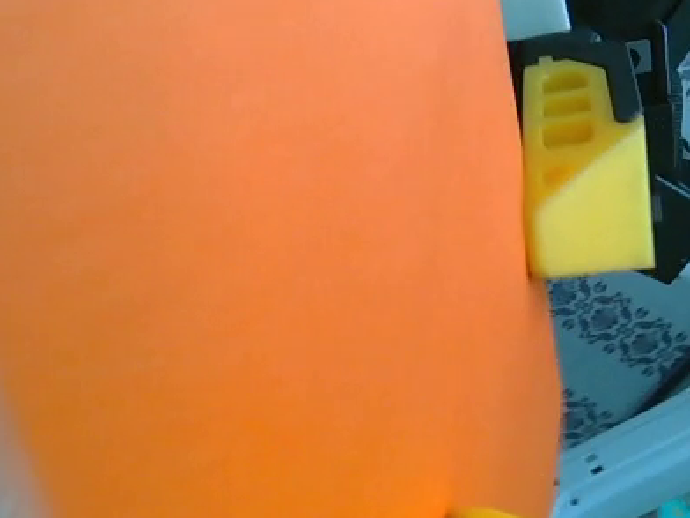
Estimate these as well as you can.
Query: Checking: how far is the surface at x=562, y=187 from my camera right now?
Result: 0.135 m
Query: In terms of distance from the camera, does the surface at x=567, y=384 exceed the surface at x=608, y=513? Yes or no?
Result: yes
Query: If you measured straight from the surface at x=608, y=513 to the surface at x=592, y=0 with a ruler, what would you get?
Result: 0.333 m
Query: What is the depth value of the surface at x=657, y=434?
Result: 0.427 m
